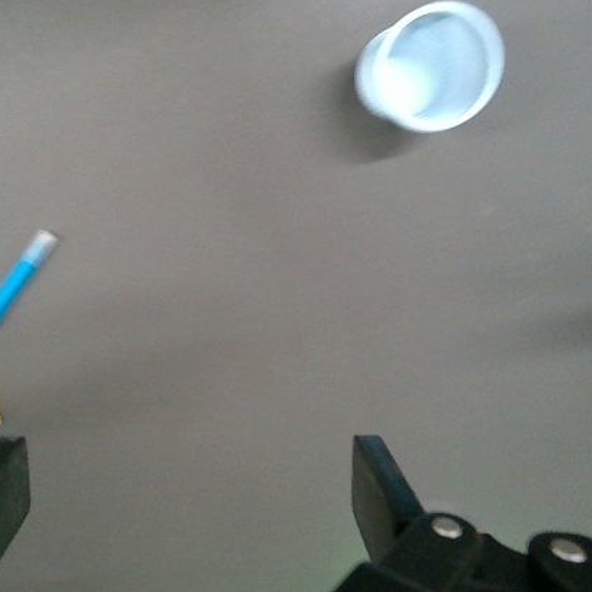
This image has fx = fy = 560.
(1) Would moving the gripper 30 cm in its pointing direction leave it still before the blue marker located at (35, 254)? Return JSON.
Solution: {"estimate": true}
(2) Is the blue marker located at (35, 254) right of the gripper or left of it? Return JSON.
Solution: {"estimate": "left"}
